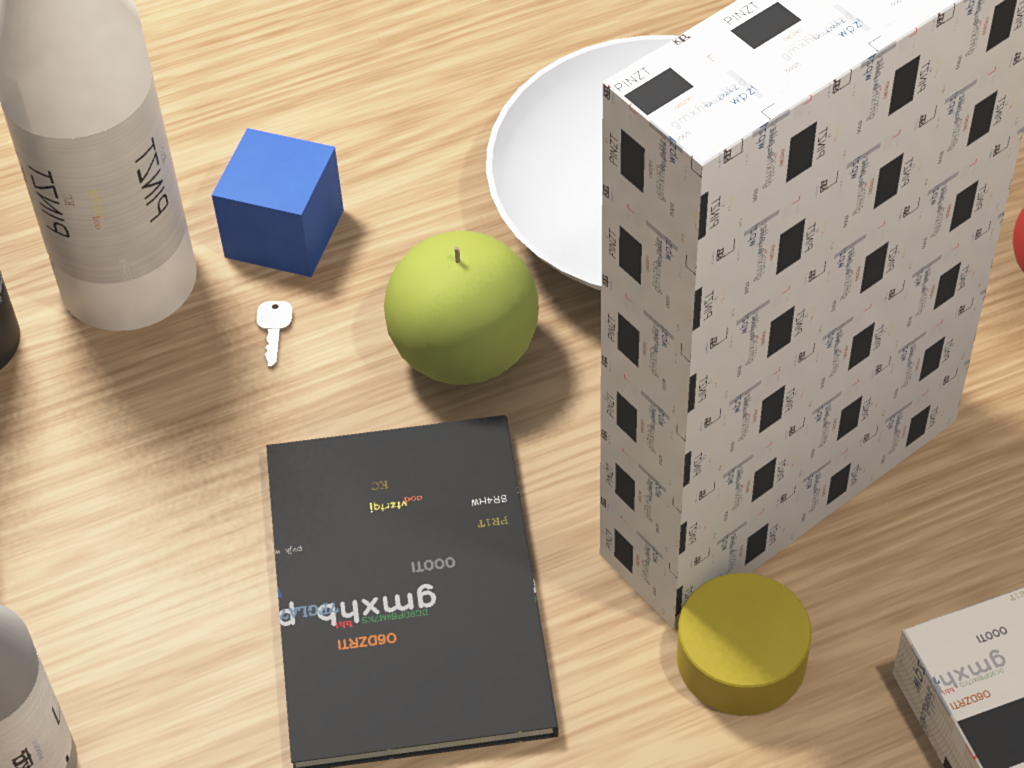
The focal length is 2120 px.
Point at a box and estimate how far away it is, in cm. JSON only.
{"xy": [791, 266], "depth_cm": 86.5}
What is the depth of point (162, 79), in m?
1.27
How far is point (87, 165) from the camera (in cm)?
104.9
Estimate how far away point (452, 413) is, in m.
1.11
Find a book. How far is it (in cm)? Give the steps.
Pixel: (406, 595)
Edge pixels: (279, 608), (533, 576)
Size in the image = √((533 − 279)² + (608 − 576)²) = 256 px
Real size ≈ 12.4 cm
Depth = focal length × real size ÷ size in the image = 2120 × 12.4 ÷ 256 = 102.7 cm
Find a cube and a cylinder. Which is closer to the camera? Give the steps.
Cube: pixel (278, 202), depth ≈ 113.6 cm
Cylinder: pixel (743, 643), depth ≈ 99.1 cm
Comparison: 99.1 < 113.6
Closer: cylinder
